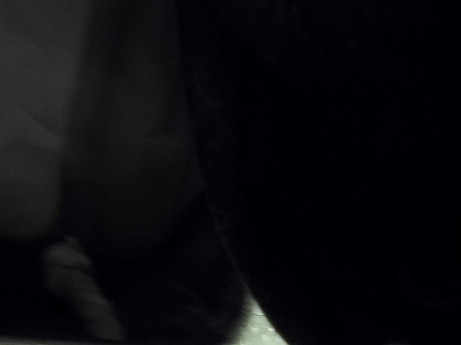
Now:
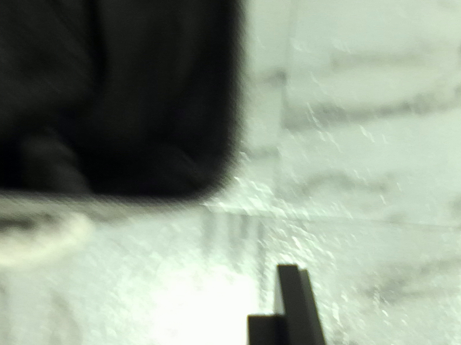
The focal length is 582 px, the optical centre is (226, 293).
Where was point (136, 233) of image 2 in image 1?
hidden
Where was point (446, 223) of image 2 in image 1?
hidden
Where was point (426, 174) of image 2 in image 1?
hidden
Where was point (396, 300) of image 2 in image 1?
out of view
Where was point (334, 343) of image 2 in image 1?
out of view
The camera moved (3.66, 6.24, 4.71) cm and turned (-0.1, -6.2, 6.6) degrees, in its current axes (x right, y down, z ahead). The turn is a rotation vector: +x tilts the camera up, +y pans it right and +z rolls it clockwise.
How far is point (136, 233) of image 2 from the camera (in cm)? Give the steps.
Match in image 1: hidden, so can't triangulate
Depth by eye ≈ 35.3 cm
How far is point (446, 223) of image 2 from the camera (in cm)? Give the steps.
Match in image 1: hidden, so can't triangulate
Depth by eye ≈ 45.7 cm
